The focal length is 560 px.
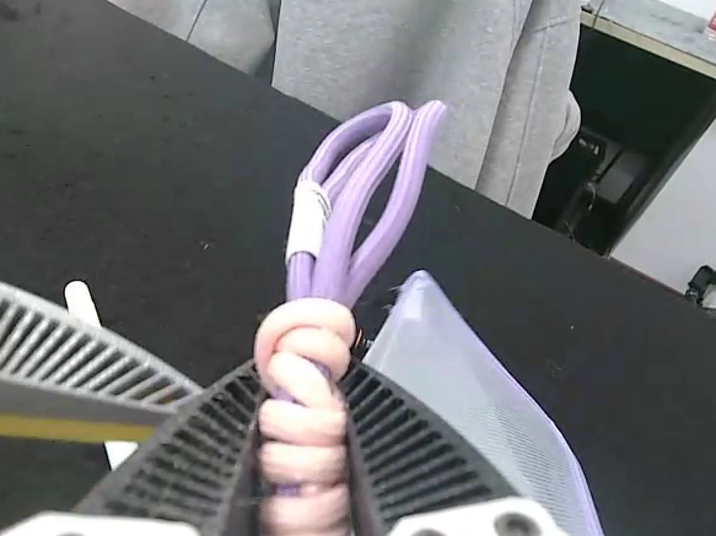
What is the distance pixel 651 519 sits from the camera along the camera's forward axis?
0.28 m

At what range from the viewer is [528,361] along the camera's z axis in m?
0.34

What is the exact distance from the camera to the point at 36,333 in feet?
0.36

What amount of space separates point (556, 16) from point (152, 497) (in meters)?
0.62

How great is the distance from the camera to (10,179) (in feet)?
1.09

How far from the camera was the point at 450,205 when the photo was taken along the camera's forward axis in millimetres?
435

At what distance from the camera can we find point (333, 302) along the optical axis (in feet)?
0.37

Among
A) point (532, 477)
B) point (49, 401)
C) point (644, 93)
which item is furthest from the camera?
point (644, 93)

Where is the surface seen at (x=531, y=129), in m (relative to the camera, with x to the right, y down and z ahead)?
(0.192, -0.154, 0.625)

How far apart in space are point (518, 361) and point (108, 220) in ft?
0.84

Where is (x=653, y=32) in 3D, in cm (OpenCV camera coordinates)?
(67.6, -53.9, 129.0)

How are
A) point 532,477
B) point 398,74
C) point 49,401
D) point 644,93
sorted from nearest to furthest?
point 49,401 → point 532,477 → point 398,74 → point 644,93

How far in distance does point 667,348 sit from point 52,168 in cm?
41.4

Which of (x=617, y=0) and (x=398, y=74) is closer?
(x=398, y=74)

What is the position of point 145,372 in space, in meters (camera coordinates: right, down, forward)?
(-0.047, 0.023, 0.123)

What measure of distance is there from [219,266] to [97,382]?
0.697 feet

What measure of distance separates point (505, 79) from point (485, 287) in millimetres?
314

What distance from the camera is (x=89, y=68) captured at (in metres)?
0.45

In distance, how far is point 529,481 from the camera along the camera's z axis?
26.8 centimetres

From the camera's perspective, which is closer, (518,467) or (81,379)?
(81,379)

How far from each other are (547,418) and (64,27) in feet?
1.65

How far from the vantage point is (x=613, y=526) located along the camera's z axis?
0.882ft

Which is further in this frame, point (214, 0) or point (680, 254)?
point (680, 254)
